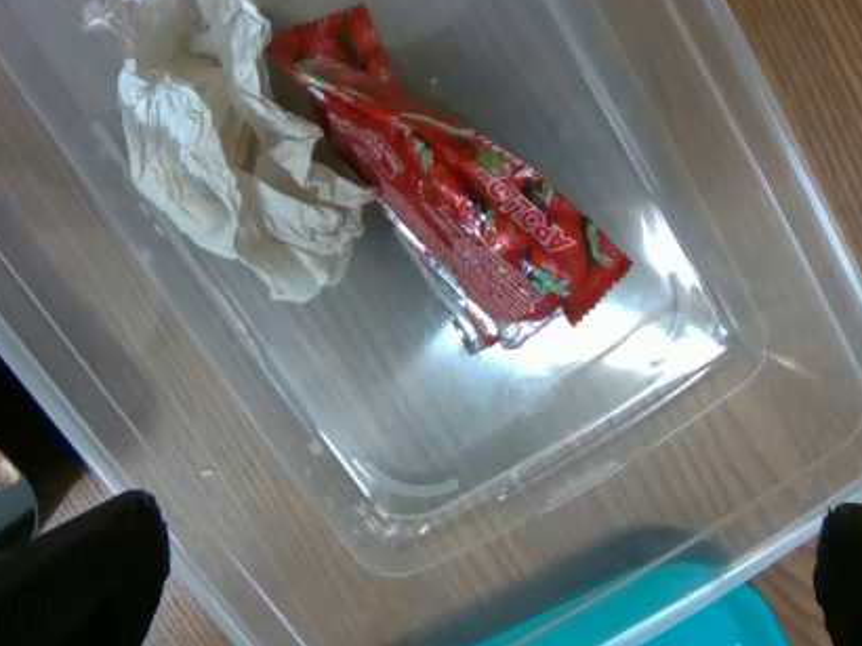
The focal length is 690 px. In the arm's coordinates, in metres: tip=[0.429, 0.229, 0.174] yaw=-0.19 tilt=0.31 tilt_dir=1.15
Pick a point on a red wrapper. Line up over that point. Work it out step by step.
Red wrapper: pixel (522, 261)
Spot straight below the gripper: (462, 316)
Offset right in the image ≈ 0.019 m
Offset up in the image ≈ 0.021 m
Image right, in the arm's axes = (cos(yaw), sin(yaw)) = (cos(-0.19), sin(-0.19)) = (0.982, -0.189)
Image up, in the arm's axes = (-sin(yaw), cos(yaw)) = (0.189, 0.982)
Move = offset right × image right + offset up × image up = 0.019 × (0.982, -0.189) + 0.021 × (0.189, 0.982) = (0.023, 0.017) m
New position = tip + move = (0.429, 0.229) + (0.023, 0.017) = (0.452, 0.246) m
Length of the move = √(0.023² + 0.017²) = 0.029 m
Lined up before the move (within 0.02 m)? 0.029 ≥ 0.02, so no
